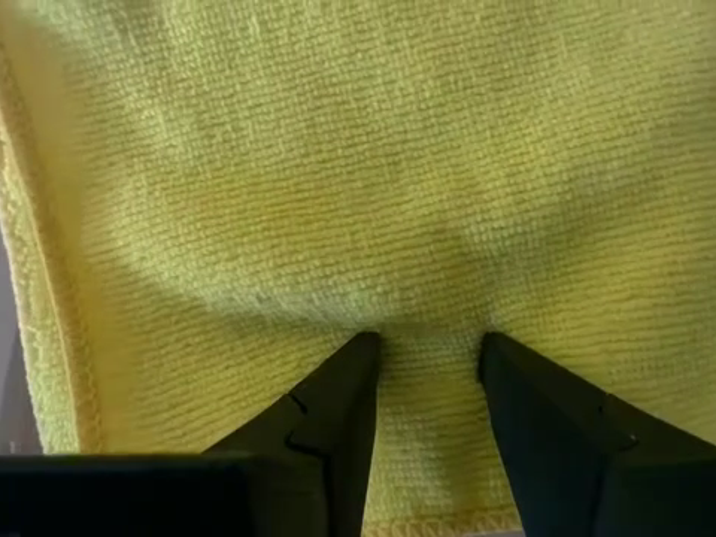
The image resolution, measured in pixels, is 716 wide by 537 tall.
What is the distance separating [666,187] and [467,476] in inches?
2.91

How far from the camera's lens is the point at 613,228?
0.318 ft

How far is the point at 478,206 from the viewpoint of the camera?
0.097 metres

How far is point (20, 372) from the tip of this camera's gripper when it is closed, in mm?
94

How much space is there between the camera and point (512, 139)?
0.098 m

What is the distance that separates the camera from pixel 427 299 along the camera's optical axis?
98 mm

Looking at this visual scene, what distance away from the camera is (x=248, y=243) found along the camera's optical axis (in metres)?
0.100

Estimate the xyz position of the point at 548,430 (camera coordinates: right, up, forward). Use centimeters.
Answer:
(2.9, -2.5, 7.2)

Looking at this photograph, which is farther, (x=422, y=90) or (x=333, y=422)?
(x=422, y=90)

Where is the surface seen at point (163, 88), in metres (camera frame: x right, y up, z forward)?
(-0.040, 0.037, 0.103)

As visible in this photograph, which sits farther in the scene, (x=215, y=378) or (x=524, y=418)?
(x=215, y=378)

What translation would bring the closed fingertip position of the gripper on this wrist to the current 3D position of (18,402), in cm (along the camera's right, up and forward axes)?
(-9.4, -1.0, 0.5)

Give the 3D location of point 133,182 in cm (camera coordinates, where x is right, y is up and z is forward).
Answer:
(-4.7, 1.8, 10.6)

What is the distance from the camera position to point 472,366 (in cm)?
10.1

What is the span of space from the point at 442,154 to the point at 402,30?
0.027 metres

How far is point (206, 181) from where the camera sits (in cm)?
10.4

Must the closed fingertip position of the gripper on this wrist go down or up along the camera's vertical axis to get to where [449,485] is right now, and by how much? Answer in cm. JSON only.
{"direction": "down", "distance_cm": 2.6}

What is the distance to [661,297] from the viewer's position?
95 millimetres

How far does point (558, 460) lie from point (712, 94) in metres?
0.083

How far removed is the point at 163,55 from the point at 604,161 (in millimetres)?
93

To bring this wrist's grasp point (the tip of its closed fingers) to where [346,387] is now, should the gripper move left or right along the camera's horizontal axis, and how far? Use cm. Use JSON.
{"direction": "left", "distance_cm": 2.0}

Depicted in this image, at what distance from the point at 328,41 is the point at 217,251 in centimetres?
4.9

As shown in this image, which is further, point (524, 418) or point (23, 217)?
point (23, 217)

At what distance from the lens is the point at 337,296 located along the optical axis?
0.098m

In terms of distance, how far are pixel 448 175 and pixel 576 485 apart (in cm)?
6.1
